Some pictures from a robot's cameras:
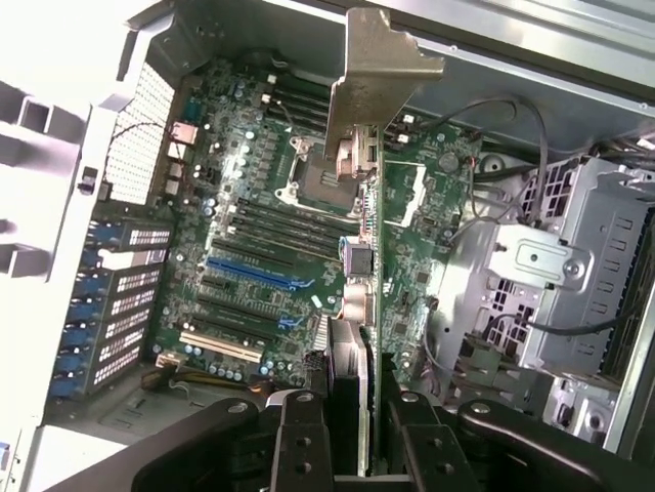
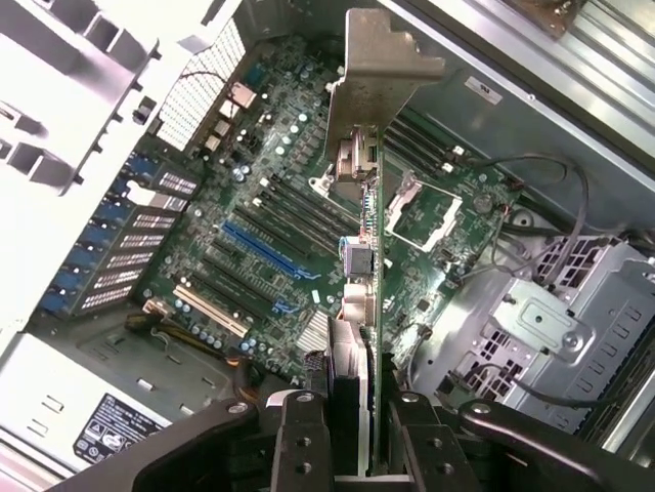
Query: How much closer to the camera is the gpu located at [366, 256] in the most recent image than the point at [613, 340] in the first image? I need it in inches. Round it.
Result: 9 in
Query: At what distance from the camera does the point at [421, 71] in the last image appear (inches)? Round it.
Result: 4 in
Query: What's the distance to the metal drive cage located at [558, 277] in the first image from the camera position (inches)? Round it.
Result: 14 in
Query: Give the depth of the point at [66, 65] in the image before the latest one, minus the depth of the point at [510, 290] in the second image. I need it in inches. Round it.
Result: 3 in
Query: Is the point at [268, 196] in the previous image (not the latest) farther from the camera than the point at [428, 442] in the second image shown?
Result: yes
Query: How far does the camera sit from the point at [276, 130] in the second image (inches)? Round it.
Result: 17 in
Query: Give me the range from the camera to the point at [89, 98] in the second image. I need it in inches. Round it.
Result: 17 in
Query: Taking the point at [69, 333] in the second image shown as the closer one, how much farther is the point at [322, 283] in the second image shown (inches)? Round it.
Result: 5 in
